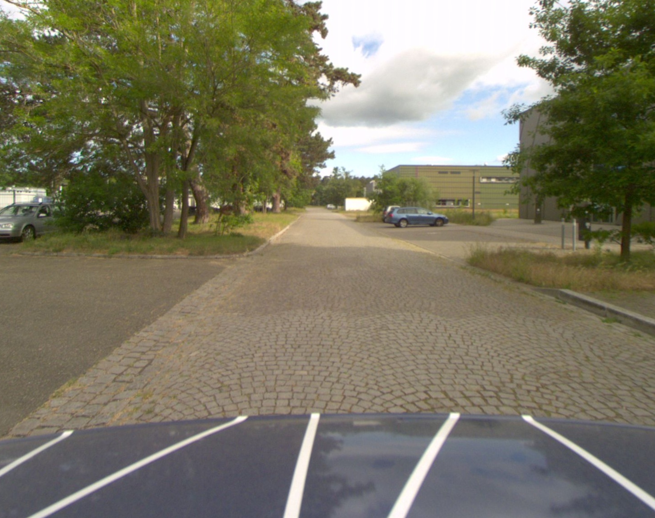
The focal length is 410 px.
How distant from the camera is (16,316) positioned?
599cm

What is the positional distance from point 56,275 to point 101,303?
345 cm

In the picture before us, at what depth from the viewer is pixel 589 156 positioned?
30.6 feet

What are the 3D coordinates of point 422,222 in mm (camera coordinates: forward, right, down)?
(29719, 6770, -2720)

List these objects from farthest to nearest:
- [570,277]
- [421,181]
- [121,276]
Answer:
1. [421,181]
2. [121,276]
3. [570,277]

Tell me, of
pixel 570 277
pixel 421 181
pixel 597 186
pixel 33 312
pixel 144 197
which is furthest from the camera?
pixel 421 181

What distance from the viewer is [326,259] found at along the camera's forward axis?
1239 cm

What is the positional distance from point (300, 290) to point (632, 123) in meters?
7.42

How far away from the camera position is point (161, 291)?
310 inches

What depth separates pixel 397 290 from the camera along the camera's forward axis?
320 inches

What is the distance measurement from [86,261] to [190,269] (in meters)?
3.41

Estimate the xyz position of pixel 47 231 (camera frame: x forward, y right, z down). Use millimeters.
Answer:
(13738, -9535, -967)

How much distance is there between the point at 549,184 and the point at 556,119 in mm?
1557

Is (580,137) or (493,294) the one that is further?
(580,137)

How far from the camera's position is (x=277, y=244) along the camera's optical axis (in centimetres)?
1789

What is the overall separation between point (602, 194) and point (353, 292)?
592 cm

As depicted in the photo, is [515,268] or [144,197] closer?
[515,268]

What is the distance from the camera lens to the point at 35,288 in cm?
779

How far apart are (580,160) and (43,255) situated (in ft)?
47.3

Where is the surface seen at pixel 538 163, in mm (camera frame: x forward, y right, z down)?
(9272, 4761, -2181)

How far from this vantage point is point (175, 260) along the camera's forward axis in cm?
1156

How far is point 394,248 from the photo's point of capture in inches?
625

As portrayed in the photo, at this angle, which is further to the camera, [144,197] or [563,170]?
[144,197]
